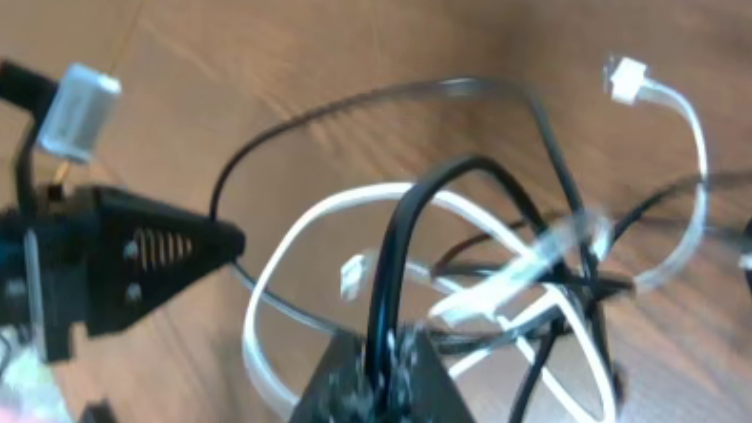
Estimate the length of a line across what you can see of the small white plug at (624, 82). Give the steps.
Physical span ≈ 2.8 cm
Edges: (614, 100), (638, 61)
Apparent span = √((638 - 614)² + (100 - 61)²) = 46 px
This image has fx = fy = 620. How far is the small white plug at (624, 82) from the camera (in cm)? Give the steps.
Depth = focal length · physical span / apparent span = 620 · 2.8 / 46 = 37.7 cm
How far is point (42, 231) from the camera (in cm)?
26.5
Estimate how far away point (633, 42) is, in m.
0.392
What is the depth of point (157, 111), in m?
0.790
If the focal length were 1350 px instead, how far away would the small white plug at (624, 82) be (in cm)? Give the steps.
Depth = focal length · physical span / apparent span = 1350 · 2.8 / 46 = 82.2 cm
